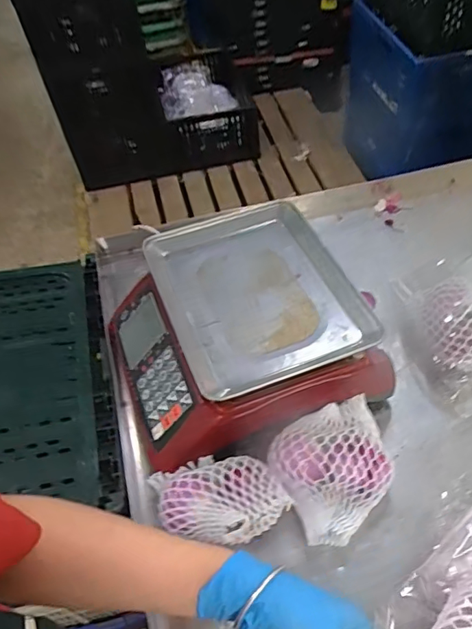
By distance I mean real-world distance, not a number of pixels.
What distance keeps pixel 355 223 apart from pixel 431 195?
0.549 ft

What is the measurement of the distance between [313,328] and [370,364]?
8.4 centimetres

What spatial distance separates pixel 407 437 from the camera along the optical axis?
25.65 inches

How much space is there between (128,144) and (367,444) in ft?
8.166

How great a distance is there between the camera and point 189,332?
703 mm

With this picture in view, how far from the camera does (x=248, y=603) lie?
1.130 feet

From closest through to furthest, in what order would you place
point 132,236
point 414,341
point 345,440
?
point 345,440 → point 414,341 → point 132,236

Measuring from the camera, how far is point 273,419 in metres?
0.626

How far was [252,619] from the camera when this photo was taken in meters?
0.343

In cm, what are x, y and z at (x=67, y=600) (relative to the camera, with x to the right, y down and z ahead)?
(-12.8, 21.8, 36.4)

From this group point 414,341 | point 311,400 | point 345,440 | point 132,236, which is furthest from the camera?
point 132,236

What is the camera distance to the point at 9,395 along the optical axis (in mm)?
875

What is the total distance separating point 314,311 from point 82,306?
54.7cm

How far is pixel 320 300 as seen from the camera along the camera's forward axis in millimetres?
691

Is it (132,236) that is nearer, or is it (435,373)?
(435,373)

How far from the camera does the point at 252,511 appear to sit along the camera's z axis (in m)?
0.516

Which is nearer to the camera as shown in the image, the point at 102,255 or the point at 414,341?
the point at 414,341

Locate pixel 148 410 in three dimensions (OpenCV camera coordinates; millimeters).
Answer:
(-116, 136, 698)

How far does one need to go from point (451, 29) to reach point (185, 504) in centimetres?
187.4

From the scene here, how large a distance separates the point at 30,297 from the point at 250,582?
2.845 feet

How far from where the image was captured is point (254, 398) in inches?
24.17

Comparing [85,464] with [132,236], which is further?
[132,236]

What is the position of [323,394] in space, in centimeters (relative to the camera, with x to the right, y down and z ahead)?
(11.3, 10.4, 63.4)
